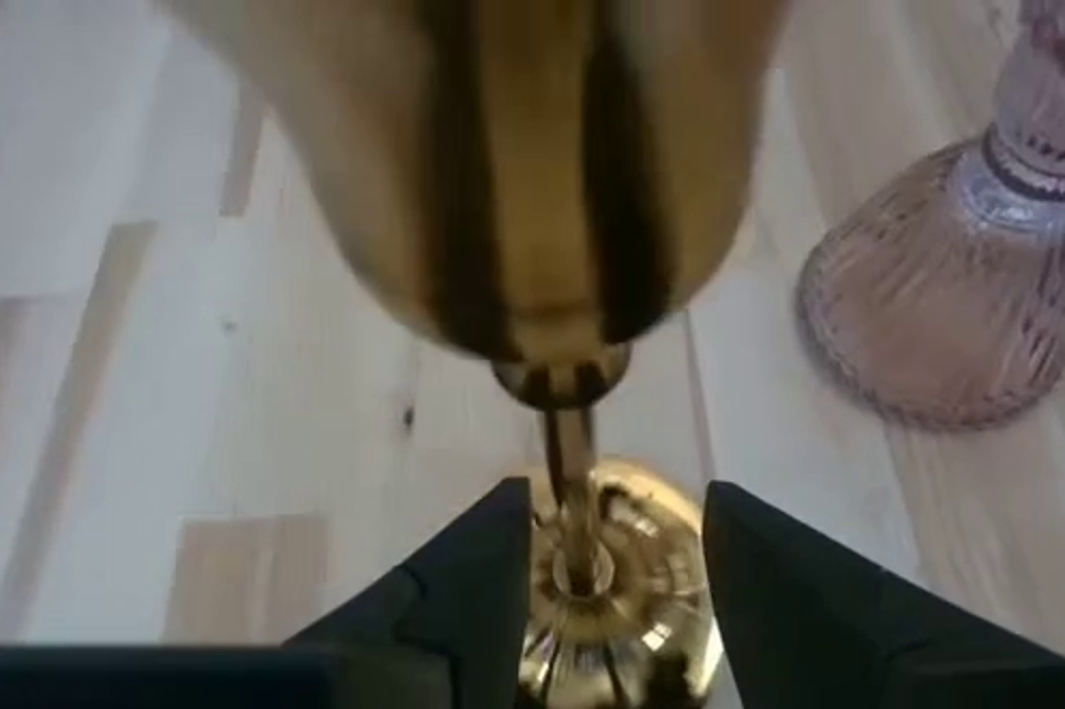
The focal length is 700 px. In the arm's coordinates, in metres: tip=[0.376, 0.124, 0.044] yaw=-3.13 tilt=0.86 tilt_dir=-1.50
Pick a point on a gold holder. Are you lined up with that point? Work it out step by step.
Gold holder: pixel (622, 635)
Spot straight below the gripper: (622, 507)
Gap right in the image ≈ 0.000 m
Gap up in the image ≈ -0.012 m
Image right, in the arm's axes = (cos(yaw), sin(yaw)) = (cos(-3.13), sin(-3.13)) = (-1.000, -0.012)
Image up, in the arm's axes = (-sin(yaw), cos(yaw)) = (0.012, -1.000)
Move = gap right × image right + gap up × image up = 0.000 × (-1.000, -0.012) + (-0.012) × (0.012, -1.000) = (0.000, 0.012) m
Goal = tip + move = (0.376, 0.124) + (0.000, 0.012) = (0.376, 0.136) m
Distance to move = √(0.000² + 0.012²) = 0.012 m
Lined up (within 0.02 m)? 0.012 < 0.02, so yes
